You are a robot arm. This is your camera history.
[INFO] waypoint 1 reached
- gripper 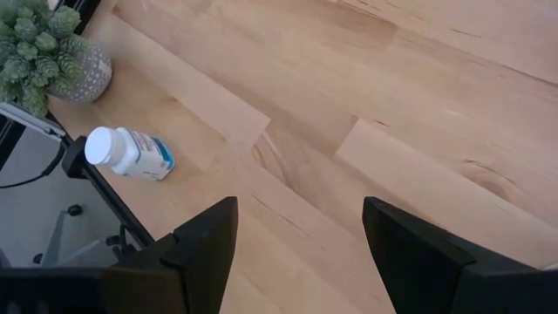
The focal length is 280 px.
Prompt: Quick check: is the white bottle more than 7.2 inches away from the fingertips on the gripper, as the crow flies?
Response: yep

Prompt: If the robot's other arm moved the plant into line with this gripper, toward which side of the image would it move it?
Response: right

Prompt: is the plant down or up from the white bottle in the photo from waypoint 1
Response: up

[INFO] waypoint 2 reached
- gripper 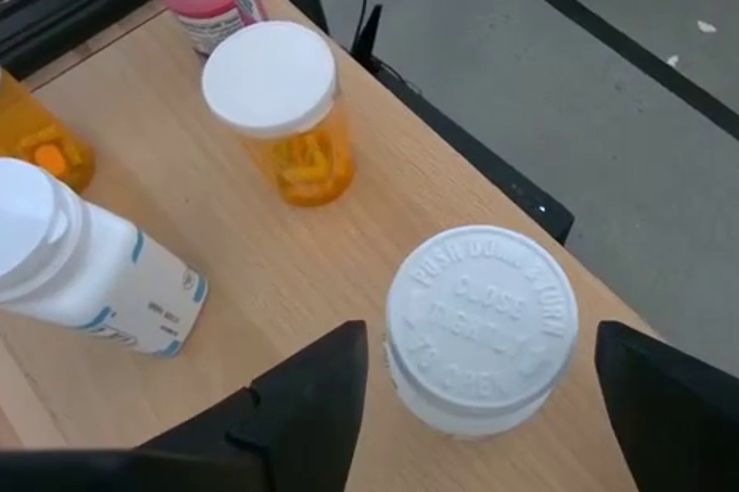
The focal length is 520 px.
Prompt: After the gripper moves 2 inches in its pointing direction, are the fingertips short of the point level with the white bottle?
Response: nope

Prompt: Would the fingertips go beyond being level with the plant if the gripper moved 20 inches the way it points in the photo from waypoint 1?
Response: yep

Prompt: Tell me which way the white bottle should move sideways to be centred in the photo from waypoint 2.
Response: right

